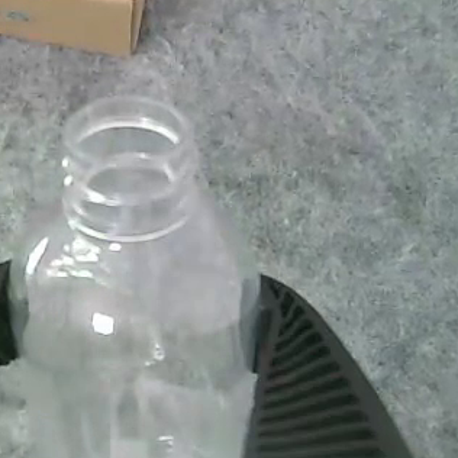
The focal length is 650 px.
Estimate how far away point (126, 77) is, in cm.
25.1
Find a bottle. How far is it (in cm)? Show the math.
Location: (110, 325)
Endpoints: (12, 314), (254, 314)
Span in the image = 254 - 12 = 242 px
Physical span: about 4.7 cm
Distance = focal length * physical span / span in the image = 650 * 4.7 / 242 = 12.6 cm
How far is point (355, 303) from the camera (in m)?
0.244
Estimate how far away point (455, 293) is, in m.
0.247
